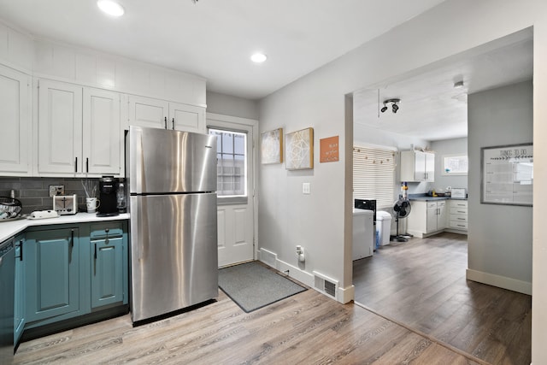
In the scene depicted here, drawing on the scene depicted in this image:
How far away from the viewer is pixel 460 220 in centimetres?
605

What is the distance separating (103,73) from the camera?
2512mm

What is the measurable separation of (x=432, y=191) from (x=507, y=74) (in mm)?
4502

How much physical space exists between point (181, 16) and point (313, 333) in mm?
2832

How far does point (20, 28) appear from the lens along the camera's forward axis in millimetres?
2115

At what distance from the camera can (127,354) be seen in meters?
1.83

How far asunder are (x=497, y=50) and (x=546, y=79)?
134cm

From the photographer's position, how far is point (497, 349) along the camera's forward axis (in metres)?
1.88

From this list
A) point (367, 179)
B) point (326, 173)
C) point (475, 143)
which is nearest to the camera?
point (326, 173)

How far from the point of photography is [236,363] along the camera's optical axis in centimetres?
174

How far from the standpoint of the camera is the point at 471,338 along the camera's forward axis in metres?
2.01

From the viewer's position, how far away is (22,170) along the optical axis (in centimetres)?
216

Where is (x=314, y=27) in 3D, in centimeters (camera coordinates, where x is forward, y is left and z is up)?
(211, -35, 133)

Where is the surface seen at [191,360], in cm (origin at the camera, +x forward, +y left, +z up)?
(178, 60, -129)

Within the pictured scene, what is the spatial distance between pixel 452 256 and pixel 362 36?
4.04m

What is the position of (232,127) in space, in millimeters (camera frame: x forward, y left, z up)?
(3744, 634, 837)

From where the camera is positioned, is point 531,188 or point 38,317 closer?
point 38,317

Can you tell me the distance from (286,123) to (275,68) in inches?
28.9

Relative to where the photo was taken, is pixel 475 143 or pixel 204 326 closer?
pixel 204 326

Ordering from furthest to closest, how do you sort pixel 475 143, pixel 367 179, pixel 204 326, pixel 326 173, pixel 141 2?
pixel 367 179
pixel 475 143
pixel 326 173
pixel 204 326
pixel 141 2

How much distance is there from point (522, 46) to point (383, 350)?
291 centimetres

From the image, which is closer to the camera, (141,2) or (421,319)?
(141,2)

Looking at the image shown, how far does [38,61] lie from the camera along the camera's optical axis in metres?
2.25
